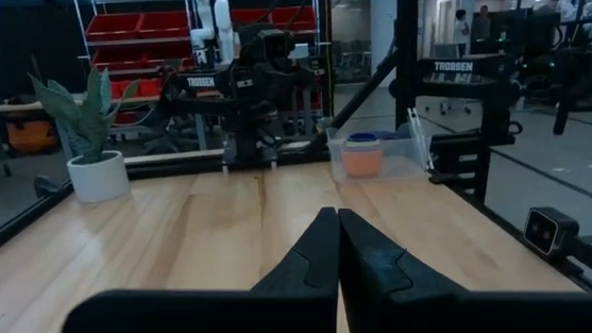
Operator: The orange cup at 364,162 vs pixel 65,34: is the first one nearer the camera? Return a boolean.
Robot: True
Operator: From this vantage point, how far off is the basket at 393,165? Reply in plain English.
Robot: I'd say 0.672 m.
Operator: Estimate depth: pixel 242,287. Reply in plain English.
Robot: The depth is 0.393 m.
Operator: What depth would a depth sensor at the camera report for pixel 50,38? Reply in plain English.
Robot: Looks like 3.557 m.
Operator: please estimate depth for pixel 14,161
Reply in plain English.
Robot: Looks like 3.743 m.
Operator: From the camera's point of view, which is nearer: pixel 16,68 or pixel 373,159? Reply in plain English.
Robot: It's pixel 373,159.
Operator: I'd like the distance from the camera to pixel 104,282. Reply in plain English.
Robot: Depth: 0.421 m.
